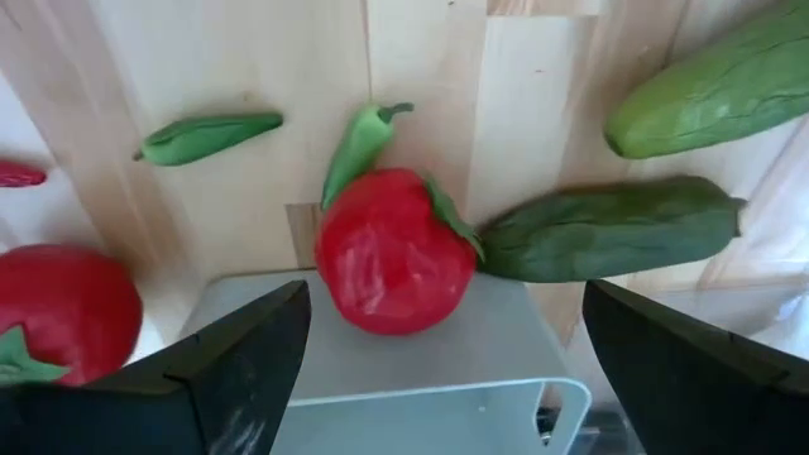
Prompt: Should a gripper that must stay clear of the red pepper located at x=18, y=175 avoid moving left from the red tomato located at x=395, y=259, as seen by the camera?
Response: yes

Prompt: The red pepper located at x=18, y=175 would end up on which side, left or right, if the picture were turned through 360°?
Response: left

